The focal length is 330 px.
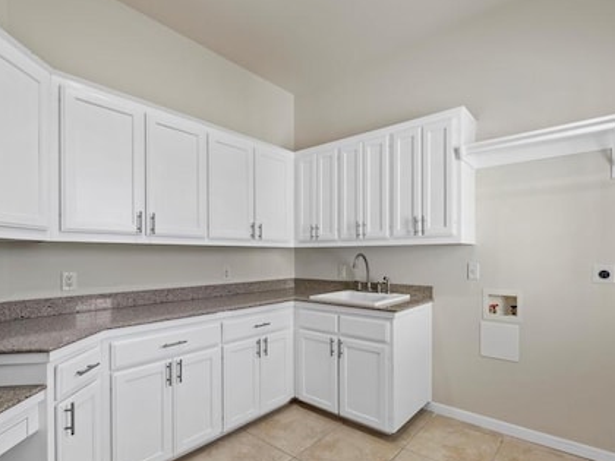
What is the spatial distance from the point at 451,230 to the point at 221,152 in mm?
1854

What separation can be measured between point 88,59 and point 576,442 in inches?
160

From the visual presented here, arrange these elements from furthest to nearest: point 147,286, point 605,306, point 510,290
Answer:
point 147,286 > point 510,290 > point 605,306

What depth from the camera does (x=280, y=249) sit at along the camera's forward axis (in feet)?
11.8

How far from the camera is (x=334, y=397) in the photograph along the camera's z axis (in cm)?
243

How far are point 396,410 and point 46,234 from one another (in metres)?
2.33

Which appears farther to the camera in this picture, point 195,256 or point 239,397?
point 195,256

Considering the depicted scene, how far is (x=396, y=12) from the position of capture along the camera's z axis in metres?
2.52

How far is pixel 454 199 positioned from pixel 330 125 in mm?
1705

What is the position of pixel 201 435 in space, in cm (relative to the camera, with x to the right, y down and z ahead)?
(-65, 132, 210)

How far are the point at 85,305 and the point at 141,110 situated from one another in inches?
52.1

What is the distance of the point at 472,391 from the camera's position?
229cm

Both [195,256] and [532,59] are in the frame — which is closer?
[532,59]

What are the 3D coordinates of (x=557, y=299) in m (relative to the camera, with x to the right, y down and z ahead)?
(1.65, 0.46, 1.98)

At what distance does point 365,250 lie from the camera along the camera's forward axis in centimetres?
305

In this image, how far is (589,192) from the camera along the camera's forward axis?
75.1 inches

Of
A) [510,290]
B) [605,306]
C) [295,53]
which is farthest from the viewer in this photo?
[295,53]

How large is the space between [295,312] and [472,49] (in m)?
2.49

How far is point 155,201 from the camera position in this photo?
2.40 metres

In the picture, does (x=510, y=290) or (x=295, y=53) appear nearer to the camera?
(x=510, y=290)

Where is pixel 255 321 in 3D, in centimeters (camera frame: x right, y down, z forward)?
(-36, 70, 250)

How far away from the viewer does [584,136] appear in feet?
6.27

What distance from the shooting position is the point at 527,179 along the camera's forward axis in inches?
85.0
